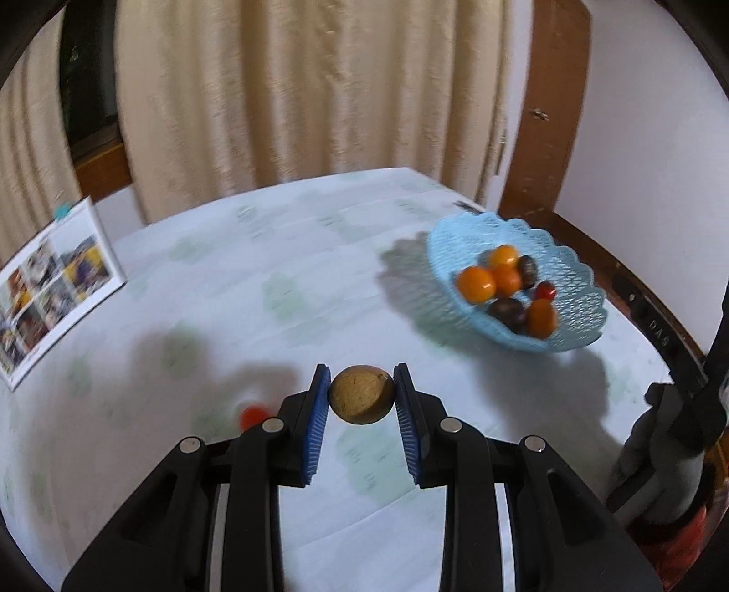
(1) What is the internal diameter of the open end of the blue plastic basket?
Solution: 20.2 centimeters.
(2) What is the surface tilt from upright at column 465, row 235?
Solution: 36°.
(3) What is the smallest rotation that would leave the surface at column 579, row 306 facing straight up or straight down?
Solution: 49°.
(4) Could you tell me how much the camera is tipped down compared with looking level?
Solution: 44°.
